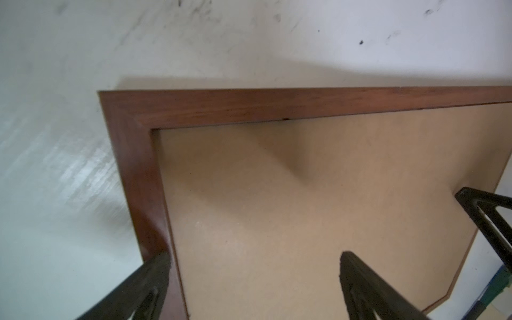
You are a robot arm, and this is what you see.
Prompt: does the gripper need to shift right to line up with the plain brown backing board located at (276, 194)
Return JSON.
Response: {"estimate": true}

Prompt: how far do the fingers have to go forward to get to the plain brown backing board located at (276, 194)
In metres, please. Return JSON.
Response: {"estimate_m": 0.040}

